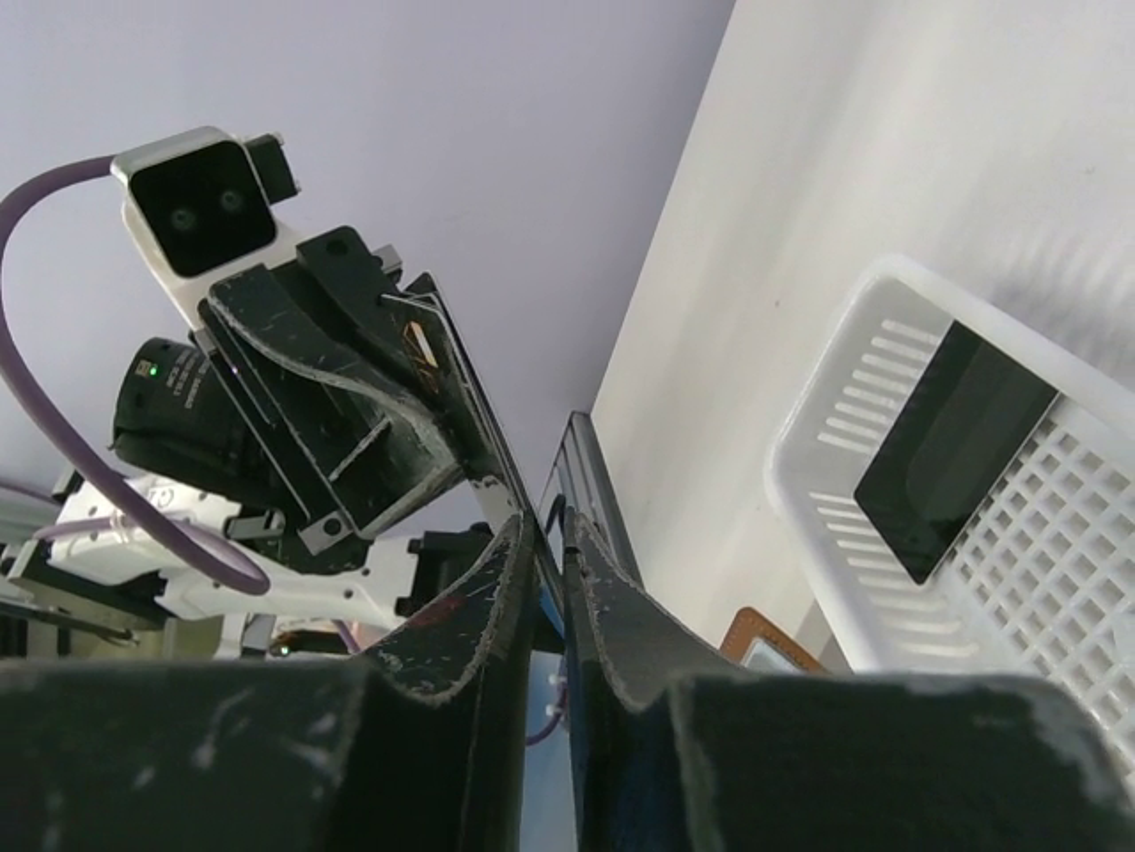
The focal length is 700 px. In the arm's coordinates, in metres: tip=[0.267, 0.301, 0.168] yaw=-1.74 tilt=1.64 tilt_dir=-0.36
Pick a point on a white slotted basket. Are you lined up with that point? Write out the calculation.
White slotted basket: at (1031, 593)
Going straight down, the gripper lands at: (1086, 660)
Gap right in the image ≈ -0.003 m
Gap up in the image ≈ 0.024 m
Image right, in the arm's axes = (cos(yaw), sin(yaw)) = (cos(-1.74), sin(-1.74)) = (-0.168, -0.986)
Image up, in the arm's axes = (-sin(yaw), cos(yaw)) = (0.986, -0.168)
Move = gap right · image right + gap up · image up = -0.003 · (-0.168, -0.986) + 0.024 · (0.986, -0.168) = (0.024, -0.001) m
Goal = tip + move = (0.267, 0.301) + (0.024, -0.001) = (0.291, 0.300) m
Distance to move = √(0.024² + (-0.001)²) = 0.024 m
Lined up (within 0.02 m)? 0.024 ≥ 0.02, so no
